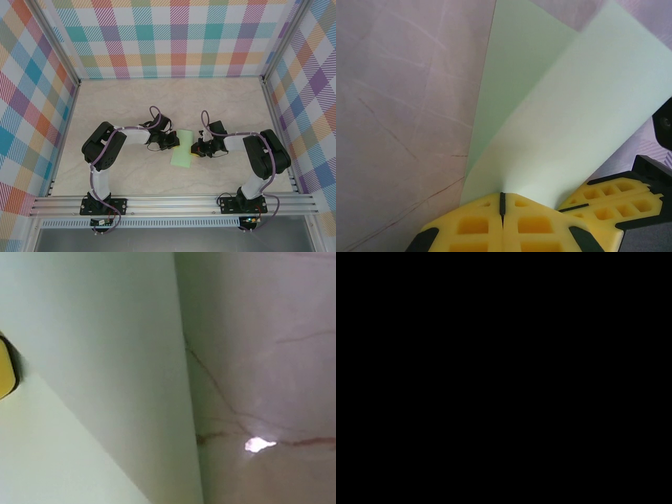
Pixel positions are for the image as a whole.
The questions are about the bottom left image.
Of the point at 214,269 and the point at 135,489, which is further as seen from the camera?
the point at 135,489

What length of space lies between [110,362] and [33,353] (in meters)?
0.031

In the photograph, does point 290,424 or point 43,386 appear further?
point 43,386

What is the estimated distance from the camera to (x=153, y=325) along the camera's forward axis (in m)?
0.066

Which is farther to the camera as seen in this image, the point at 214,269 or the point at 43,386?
the point at 43,386

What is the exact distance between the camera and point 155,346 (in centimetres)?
6.7

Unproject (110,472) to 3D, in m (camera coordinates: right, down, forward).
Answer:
(-0.013, 0.021, 0.089)

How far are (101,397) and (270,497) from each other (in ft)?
0.127

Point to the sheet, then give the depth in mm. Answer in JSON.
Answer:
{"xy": [82, 325], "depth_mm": 79}

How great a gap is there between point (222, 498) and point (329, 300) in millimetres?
37

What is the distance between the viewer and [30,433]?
0.384ft

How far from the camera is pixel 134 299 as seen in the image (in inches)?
2.65

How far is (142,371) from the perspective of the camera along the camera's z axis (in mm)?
71

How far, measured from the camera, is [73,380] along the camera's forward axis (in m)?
0.088

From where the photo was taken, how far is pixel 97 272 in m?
0.072

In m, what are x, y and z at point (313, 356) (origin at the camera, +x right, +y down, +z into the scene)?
(0.017, -0.002, 0.051)

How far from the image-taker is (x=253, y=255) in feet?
0.176

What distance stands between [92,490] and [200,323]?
0.054m
